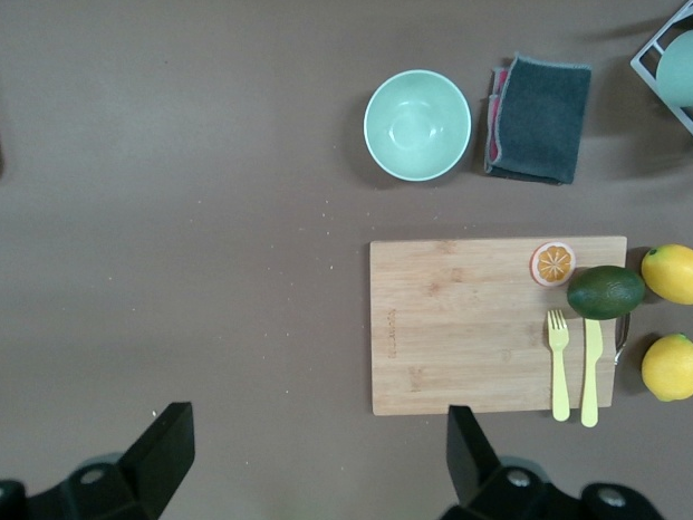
- Can you see whether the spot at [275, 86] or the spot at [220, 468] is farther from the camera?
A. the spot at [275, 86] B. the spot at [220, 468]
- B. the spot at [220, 468]
- From the camera's viewpoint, is the spot at [499, 265] closer in than the spot at [554, 502]?
A. Yes B. No
- B. No
- What distance is there between the spot at [220, 468] and the spot at [484, 108]?
A. 16.9 inches B. 23.7 inches C. 33.1 inches
- B. 23.7 inches
